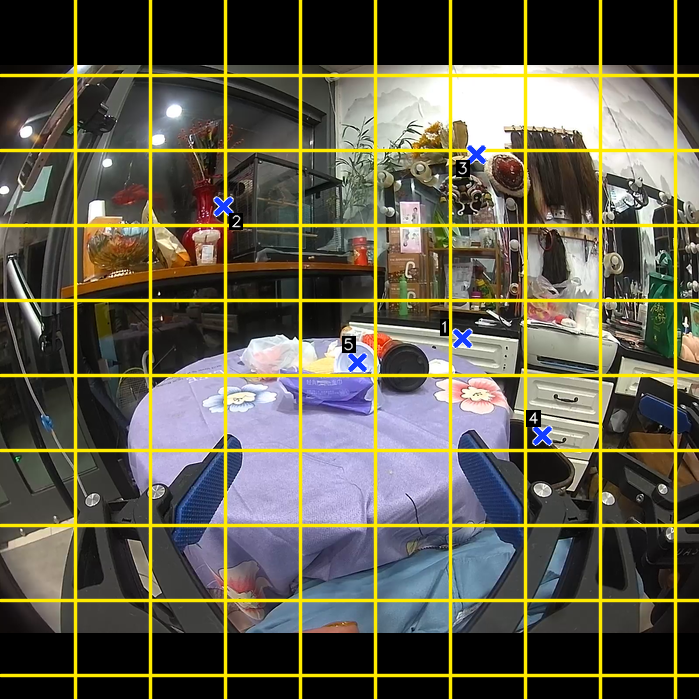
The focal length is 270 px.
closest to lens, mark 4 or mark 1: Mark 4.
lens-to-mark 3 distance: 998 millimetres.
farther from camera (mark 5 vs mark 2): Mark 2.
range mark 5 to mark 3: 1372 millimetres.
